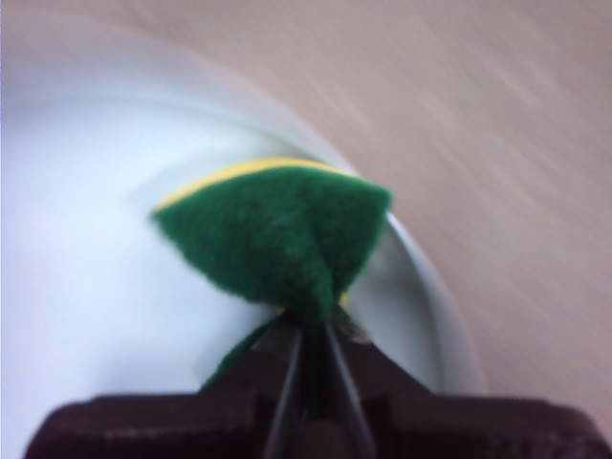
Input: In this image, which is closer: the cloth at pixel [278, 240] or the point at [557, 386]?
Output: the cloth at pixel [278, 240]
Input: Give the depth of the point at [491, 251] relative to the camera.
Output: ~319 mm
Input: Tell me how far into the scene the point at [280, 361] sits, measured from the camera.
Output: ~91 mm
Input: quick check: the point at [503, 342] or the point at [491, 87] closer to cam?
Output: the point at [503, 342]
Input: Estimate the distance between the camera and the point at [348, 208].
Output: ~131 mm
